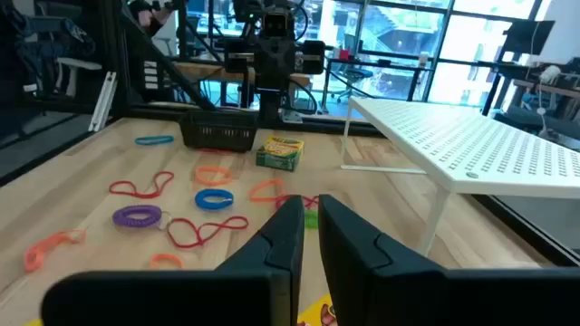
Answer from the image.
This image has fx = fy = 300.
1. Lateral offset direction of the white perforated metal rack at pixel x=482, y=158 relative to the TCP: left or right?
right
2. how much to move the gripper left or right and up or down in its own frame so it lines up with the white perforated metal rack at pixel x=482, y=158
right 18.2 cm, down 4.3 cm
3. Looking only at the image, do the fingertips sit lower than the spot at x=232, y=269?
no
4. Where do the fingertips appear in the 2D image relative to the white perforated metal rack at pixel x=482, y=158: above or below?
below
